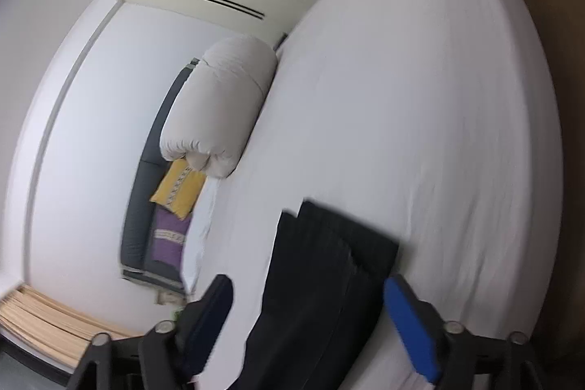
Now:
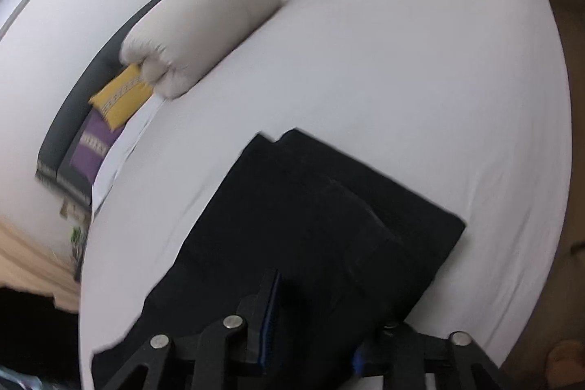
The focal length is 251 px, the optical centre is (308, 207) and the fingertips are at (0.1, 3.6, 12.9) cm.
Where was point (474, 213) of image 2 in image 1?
[414, 227]
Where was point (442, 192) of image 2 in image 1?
[389, 218]
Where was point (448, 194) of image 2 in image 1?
[393, 218]
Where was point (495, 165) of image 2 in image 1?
[431, 176]
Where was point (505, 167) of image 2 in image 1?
[440, 173]
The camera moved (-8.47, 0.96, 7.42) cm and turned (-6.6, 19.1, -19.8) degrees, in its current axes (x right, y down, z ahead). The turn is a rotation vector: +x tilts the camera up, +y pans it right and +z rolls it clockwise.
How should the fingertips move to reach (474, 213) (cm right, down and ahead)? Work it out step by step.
Same point in image 1: (414, 227)
Lens distortion: too large to triangulate
Depth ~ 13.5 cm
Right of the camera ~ 10.6 cm
Down from the camera ~ 0.4 cm
Offset = (right, down, depth) - fingertips = (10.6, 0.4, 13.5) - (0.1, 3.6, 12.9) = (10.5, -3.2, 0.6) cm
Is that point where the fingertips would close? no
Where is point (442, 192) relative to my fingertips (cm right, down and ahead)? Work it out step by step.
Same point in image 1: (389, 218)
Lens distortion: large, but it has little effect on this depth
With the camera's turn undone = (389, 218) rotated by (6.6, -19.1, 19.8) degrees = (301, 201)
Parallax in x = 301 - 442 = -141 px
Pixels from centre = 301 - 308 = -7 px
Depth = (focal length * move right - pixels from centre * move ahead) / parallax = (251 * (-8.47) - (-7) * 7.42) / (-141) = (-2125.97 - (-51.94)) / (-141) = -2074.03 / (-141) = 14.7 cm
Right of the camera ~ 8.7 cm
Down from the camera ~ -1.0 cm
Offset = (right, down, depth) - fingertips = (8.7, -1.0, 14.7) - (0.1, 3.6, 12.9) = (8.6, -4.6, 1.8) cm
Is that point where the fingertips would close? no
